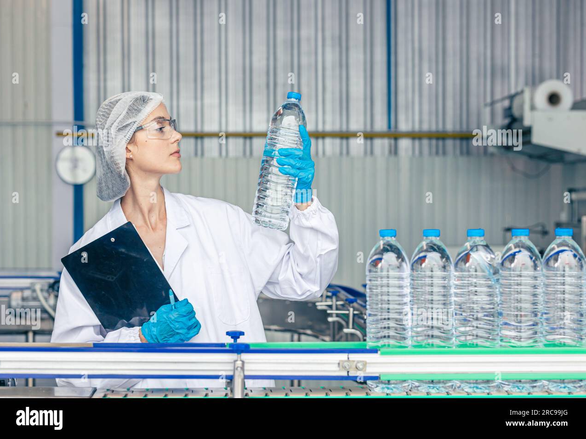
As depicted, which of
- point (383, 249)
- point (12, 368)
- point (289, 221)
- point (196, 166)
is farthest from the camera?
point (196, 166)

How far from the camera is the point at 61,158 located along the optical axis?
5710mm

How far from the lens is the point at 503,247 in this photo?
216 inches

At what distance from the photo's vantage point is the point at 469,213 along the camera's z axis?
19.9ft

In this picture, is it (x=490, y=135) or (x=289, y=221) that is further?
(x=490, y=135)

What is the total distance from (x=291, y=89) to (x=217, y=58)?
0.83m

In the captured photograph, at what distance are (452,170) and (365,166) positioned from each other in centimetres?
91

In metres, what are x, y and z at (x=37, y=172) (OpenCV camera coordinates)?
(-2.56, -0.47, 5.80)

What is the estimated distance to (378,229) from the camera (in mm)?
6037

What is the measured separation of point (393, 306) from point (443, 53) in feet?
17.1

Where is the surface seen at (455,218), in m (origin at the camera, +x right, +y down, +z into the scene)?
(1.70, -0.01, 6.05)

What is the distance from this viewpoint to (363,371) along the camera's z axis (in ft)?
3.92

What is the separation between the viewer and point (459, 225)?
604 centimetres

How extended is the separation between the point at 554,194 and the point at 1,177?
568cm

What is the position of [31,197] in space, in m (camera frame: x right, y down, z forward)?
(-2.61, -0.22, 5.80)

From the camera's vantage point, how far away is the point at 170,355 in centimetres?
121

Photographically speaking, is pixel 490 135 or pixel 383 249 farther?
pixel 490 135

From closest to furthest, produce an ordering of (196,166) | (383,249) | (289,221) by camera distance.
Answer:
(383,249)
(289,221)
(196,166)

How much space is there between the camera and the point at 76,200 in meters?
5.81

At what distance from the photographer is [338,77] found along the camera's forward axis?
19.8 feet

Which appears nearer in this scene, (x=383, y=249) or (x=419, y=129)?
(x=383, y=249)

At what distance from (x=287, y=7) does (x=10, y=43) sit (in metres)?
2.82

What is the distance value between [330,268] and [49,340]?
8.84 feet
